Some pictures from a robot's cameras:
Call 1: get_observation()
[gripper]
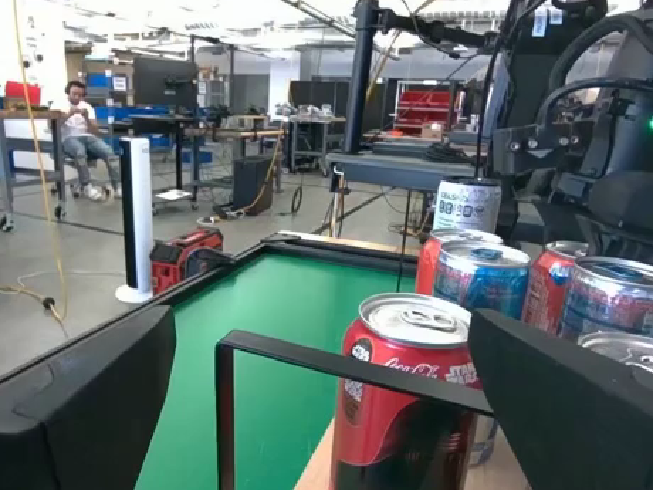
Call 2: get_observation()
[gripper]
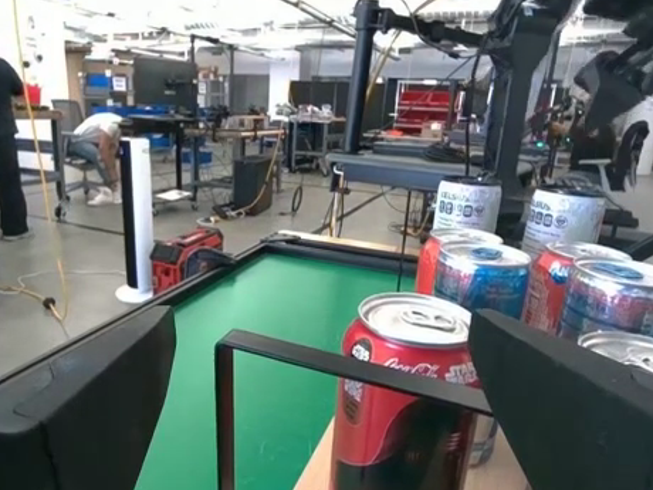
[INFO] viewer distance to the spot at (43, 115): 11.2 feet
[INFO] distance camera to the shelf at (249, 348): 0.5 feet
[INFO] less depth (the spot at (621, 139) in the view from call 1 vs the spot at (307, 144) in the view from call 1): the spot at (621, 139) in the view from call 1
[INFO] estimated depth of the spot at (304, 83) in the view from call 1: 15.3 feet
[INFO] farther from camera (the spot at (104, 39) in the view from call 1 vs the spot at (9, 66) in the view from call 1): the spot at (104, 39) in the view from call 1
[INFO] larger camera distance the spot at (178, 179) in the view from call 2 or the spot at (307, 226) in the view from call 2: the spot at (178, 179) in the view from call 2
